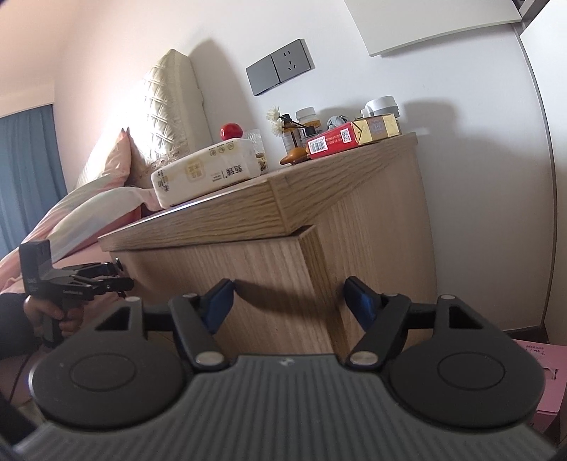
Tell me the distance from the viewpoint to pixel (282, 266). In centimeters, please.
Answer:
13.0
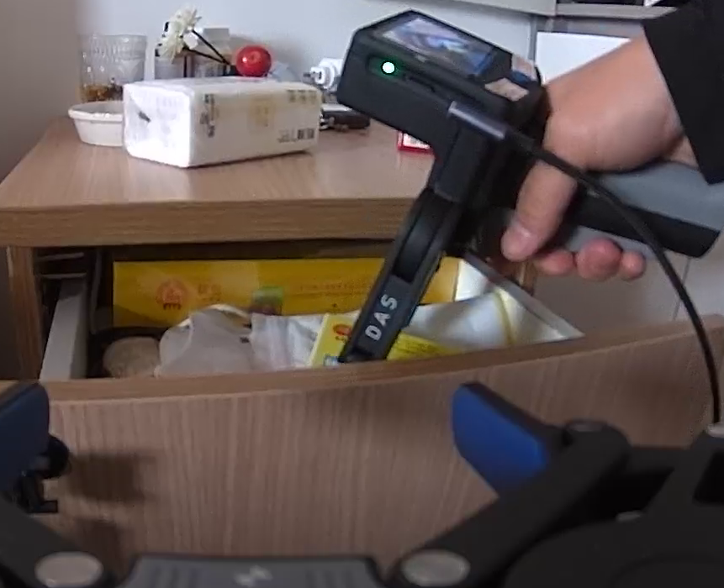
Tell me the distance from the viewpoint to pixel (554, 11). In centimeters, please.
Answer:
89.7
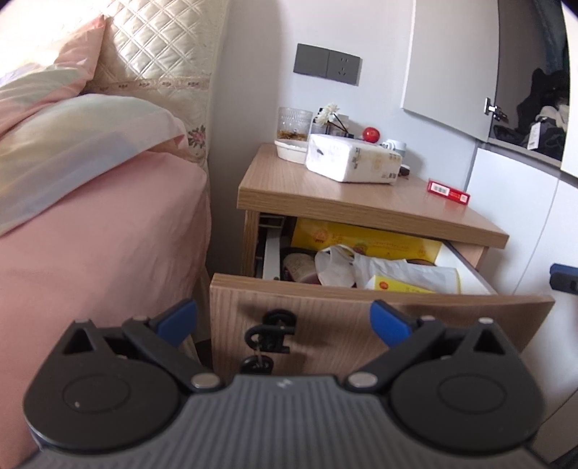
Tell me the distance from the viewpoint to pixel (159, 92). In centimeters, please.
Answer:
48.0
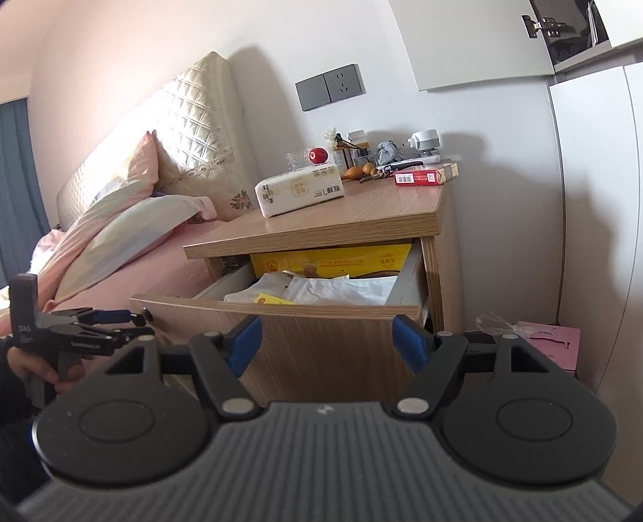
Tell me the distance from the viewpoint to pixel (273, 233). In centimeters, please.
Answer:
38.1
